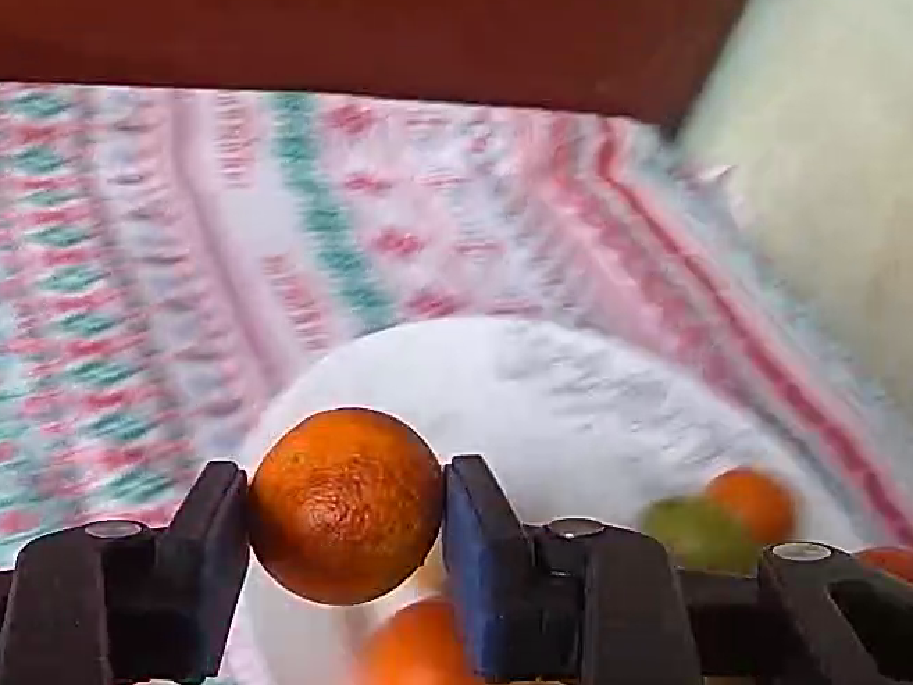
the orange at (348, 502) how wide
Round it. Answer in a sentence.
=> I'd estimate 3 centimeters.
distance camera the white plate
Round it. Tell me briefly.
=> About 31 centimeters from the camera.
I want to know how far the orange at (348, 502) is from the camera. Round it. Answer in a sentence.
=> That's 14 centimeters.
